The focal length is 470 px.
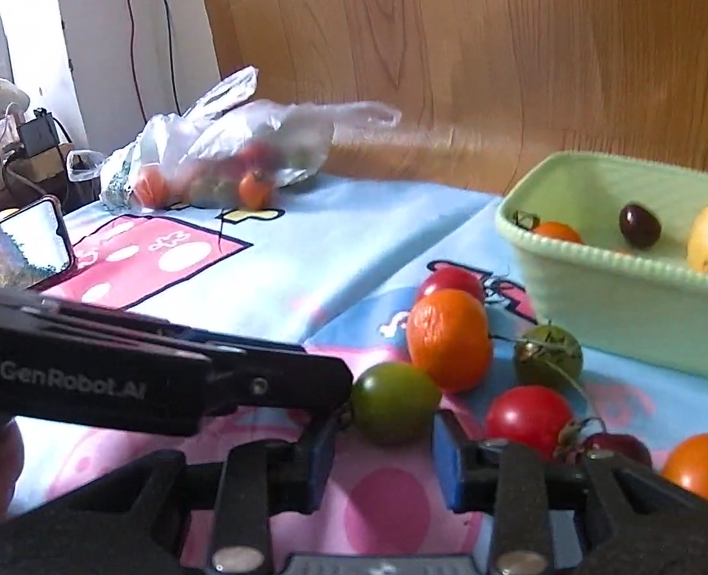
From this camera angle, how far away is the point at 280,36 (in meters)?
0.494

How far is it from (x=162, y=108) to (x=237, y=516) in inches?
29.11

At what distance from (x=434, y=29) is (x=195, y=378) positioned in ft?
1.251

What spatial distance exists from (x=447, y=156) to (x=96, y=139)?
523mm

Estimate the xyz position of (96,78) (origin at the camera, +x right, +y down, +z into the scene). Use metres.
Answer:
(-0.384, -0.312, 0.590)

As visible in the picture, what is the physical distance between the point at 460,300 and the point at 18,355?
0.479ft

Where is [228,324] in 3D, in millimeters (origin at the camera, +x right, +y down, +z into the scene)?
(-67, 19, 248)

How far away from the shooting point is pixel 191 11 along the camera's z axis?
1.852 feet

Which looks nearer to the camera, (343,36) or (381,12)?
(381,12)

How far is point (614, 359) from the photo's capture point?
0.605 feet

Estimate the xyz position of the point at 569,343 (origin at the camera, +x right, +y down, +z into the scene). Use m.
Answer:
(0.081, 0.020, 0.166)

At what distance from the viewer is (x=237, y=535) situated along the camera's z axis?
62 millimetres

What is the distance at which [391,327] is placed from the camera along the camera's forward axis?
0.225 m

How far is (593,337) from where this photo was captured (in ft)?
0.618

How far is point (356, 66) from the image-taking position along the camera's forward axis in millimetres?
455

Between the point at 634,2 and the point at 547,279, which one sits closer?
the point at 547,279

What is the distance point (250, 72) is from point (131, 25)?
360mm

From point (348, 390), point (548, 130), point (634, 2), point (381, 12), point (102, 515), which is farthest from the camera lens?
point (381, 12)

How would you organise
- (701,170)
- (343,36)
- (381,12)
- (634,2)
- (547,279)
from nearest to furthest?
1. (547,279)
2. (634,2)
3. (701,170)
4. (381,12)
5. (343,36)

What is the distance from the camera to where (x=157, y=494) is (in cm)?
7.2

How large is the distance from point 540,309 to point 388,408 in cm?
9.2

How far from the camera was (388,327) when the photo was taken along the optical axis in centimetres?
22.5

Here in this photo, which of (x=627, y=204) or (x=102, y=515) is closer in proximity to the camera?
(x=102, y=515)
